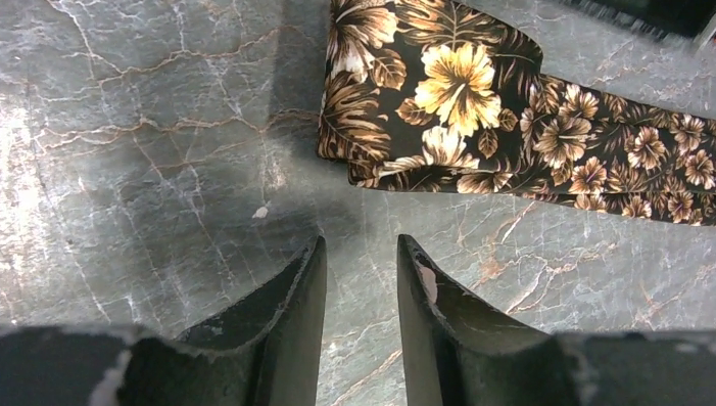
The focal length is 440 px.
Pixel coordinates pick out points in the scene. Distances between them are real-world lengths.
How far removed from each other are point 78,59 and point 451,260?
144 mm

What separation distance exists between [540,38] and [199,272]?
16.3 cm

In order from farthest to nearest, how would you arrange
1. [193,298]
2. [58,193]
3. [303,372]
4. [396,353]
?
[396,353]
[193,298]
[58,193]
[303,372]

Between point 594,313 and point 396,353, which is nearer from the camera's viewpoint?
point 396,353

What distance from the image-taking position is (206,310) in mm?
140

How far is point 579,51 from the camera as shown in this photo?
19.7 cm

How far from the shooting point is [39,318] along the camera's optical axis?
119mm

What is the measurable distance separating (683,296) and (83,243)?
329 millimetres

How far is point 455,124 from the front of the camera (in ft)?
0.39

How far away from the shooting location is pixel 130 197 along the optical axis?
0.12 m

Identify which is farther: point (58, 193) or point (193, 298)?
point (193, 298)

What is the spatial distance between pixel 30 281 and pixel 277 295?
0.238 feet

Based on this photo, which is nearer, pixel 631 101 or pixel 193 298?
pixel 193 298

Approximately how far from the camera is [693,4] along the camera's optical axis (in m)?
0.11

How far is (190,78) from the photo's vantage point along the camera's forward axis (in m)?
0.13

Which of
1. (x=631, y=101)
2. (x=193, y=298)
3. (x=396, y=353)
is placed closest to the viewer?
(x=193, y=298)

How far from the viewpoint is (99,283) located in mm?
124

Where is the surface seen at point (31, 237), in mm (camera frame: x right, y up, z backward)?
(-85, -9, -115)

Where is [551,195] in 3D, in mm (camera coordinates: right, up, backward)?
(86, 3, -194)

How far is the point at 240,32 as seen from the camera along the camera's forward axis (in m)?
0.13

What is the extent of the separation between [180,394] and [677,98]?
0.944 feet

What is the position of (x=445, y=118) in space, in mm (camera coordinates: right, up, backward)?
(24, 23, -117)

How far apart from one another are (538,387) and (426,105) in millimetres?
88
